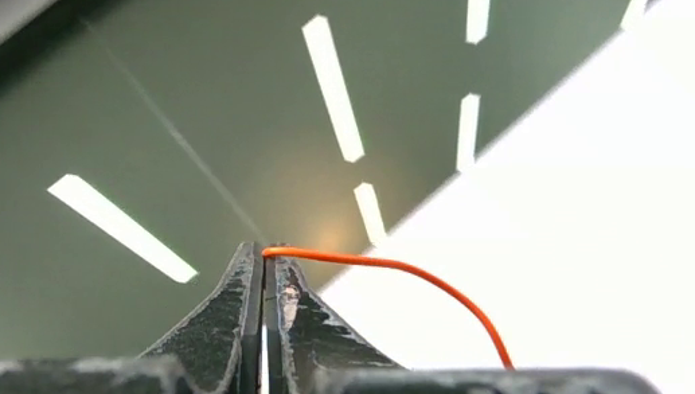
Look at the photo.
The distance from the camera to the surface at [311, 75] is 103.1 cm.
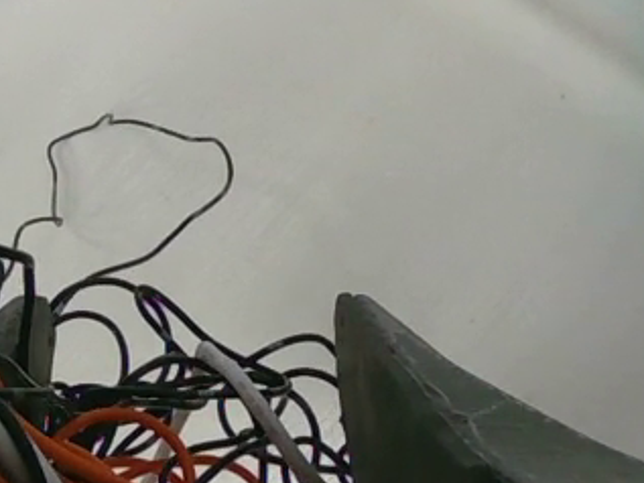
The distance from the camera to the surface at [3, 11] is 37.0 cm.
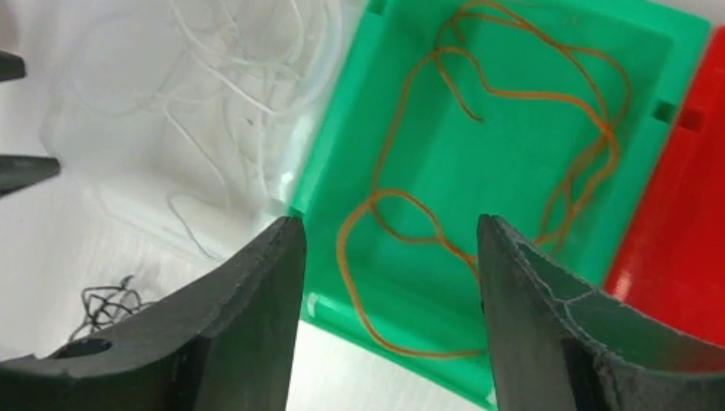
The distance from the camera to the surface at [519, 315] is 9.7 cm.
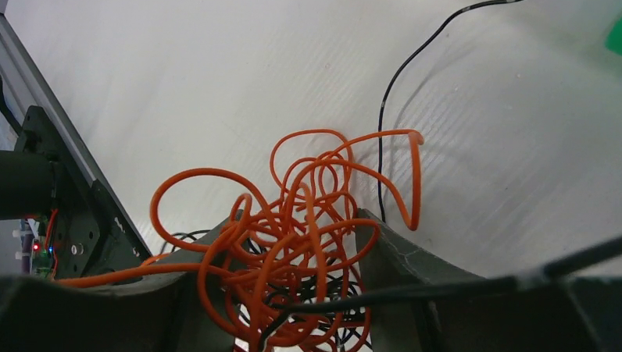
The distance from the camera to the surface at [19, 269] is 37.6 cm.
